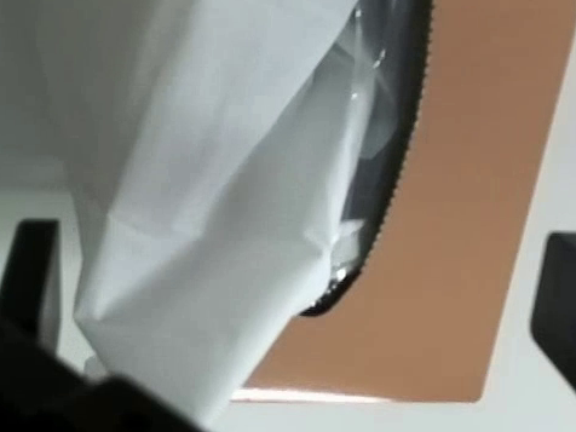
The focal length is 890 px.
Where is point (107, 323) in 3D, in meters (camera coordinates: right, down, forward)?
(-0.037, 0.022, 0.179)

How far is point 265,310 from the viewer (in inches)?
7.47

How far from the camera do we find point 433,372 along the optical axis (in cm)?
29.0

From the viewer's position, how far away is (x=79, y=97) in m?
0.183

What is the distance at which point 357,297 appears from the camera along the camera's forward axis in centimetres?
26.8

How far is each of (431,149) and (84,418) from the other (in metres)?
0.163

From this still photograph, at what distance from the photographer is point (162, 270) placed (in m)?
0.189

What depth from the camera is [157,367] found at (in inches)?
6.90

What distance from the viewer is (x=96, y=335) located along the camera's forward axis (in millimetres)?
178

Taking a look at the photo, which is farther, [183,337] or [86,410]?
[183,337]

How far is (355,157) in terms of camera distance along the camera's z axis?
0.226 m

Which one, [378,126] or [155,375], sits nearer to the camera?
[155,375]

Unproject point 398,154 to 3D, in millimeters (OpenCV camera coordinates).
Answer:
(28, -16, 237)

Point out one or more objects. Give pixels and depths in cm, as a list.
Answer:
- tissue (217,68): 18.2 cm

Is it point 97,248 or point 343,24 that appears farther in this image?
point 343,24

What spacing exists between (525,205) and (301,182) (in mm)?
72

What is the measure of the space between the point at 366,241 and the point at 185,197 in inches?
3.04
